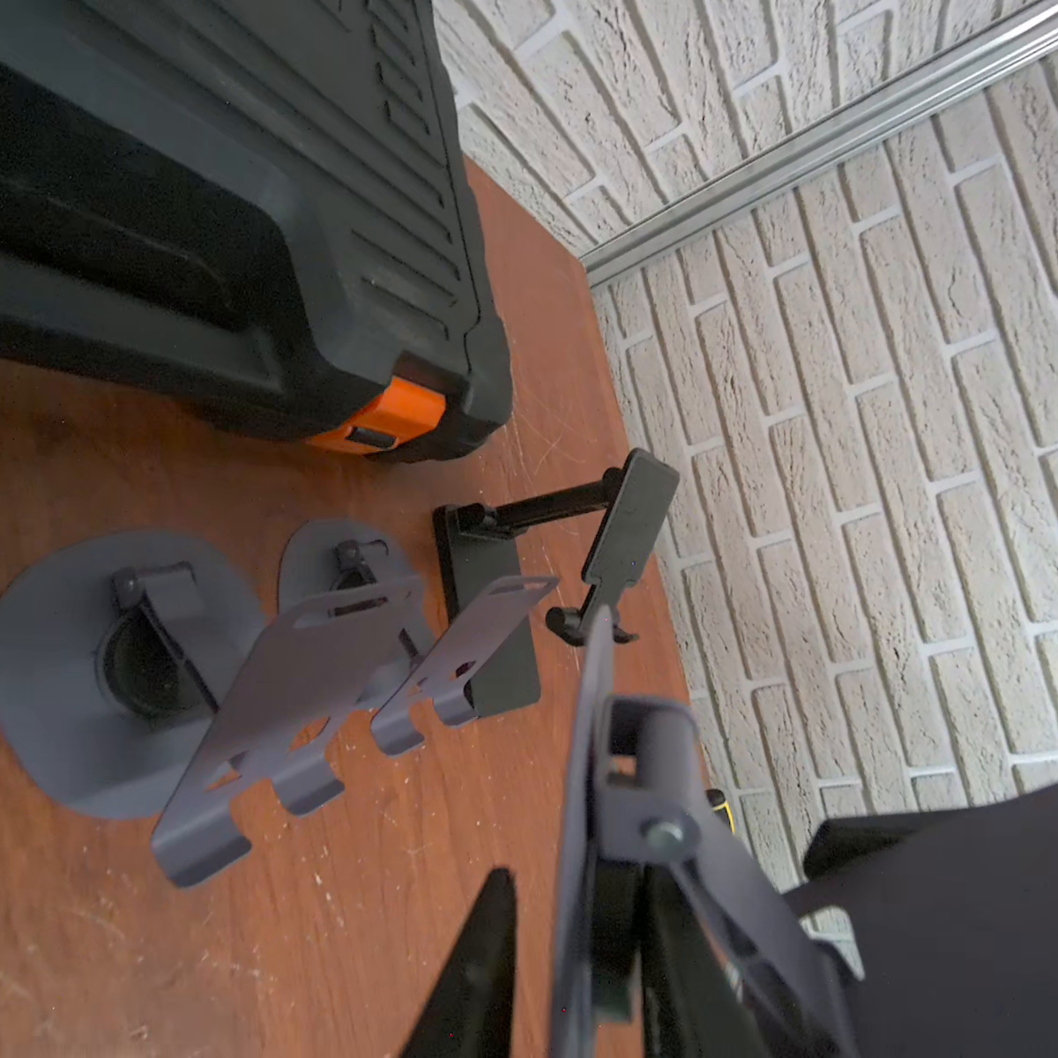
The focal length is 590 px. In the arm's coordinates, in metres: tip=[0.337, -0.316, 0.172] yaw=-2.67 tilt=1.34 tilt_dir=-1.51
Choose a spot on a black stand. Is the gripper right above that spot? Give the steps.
Black stand: at (477, 531)
Going straight down, the gripper lands at: (79, 936)
Offset right in the image ≈ 0.111 m
Offset up in the image ≈ 0.194 m
Image right, in the arm's axes = (cos(yaw), sin(yaw)) = (cos(-2.67), sin(-2.67)) = (-0.891, -0.454)
Image up, in the arm's axes = (-sin(yaw), cos(yaw)) = (0.454, -0.891)
Move = offset right * image right + offset up * image up = 0.111 * (-0.891, -0.454) + 0.194 * (0.454, -0.891) = (-0.011, -0.223) m
New position = tip + move = (0.337, -0.316) + (-0.011, -0.223) = (0.326, -0.539) m
Length of the move = sqrt((-0.011)^2 + (-0.223)^2) = 0.223 m
Lined up (within 0.02 m)? 0.223 >= 0.02, so no
